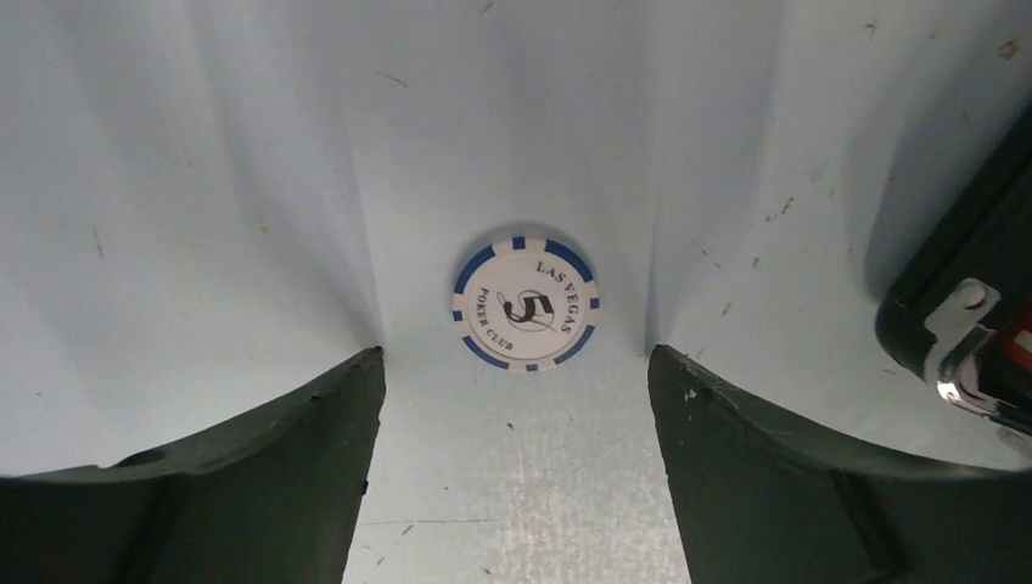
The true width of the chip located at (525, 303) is 4 cm.
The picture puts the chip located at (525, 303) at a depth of 14 cm.
